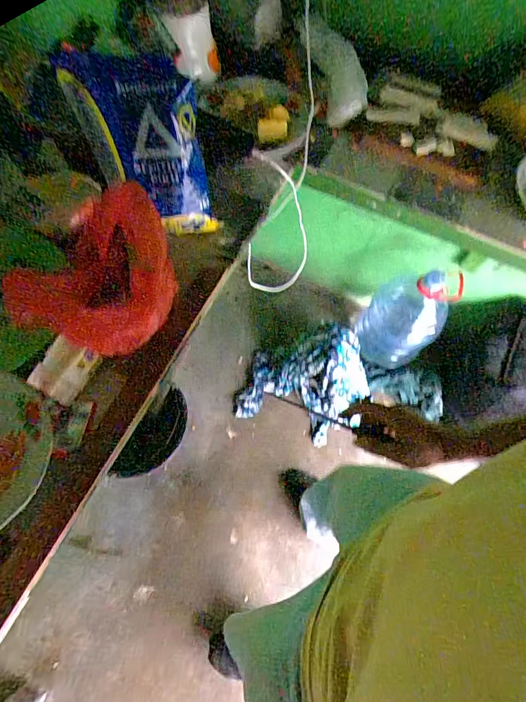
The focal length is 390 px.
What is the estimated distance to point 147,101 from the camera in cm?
49.8

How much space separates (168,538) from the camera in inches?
48.39

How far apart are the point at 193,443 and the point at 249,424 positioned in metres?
0.20

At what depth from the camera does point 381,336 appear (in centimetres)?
146.3

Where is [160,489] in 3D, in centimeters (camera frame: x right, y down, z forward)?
(-32.8, 44.2, 126.3)

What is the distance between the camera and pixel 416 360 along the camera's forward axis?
1.40 m

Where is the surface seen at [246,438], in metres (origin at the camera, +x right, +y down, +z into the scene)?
(-0.056, 0.304, 1.370)

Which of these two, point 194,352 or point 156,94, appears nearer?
point 156,94

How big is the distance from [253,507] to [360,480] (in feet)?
1.57

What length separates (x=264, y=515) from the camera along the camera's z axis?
126.7 centimetres

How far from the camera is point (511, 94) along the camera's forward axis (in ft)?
2.46

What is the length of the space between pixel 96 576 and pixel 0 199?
109.5 cm

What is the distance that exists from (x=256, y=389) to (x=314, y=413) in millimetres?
220

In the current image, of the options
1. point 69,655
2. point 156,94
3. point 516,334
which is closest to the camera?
point 156,94

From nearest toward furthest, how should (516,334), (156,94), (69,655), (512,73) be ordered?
(156,94) → (512,73) → (69,655) → (516,334)

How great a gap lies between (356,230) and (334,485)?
802 millimetres

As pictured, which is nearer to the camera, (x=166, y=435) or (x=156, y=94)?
(x=156, y=94)

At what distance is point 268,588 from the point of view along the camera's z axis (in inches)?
46.23

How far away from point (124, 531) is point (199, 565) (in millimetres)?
255

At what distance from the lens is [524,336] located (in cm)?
125.9

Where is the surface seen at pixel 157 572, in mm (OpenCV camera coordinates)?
(-322, 674, 1199)

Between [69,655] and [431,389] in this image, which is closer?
[69,655]

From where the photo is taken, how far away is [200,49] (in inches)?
30.32
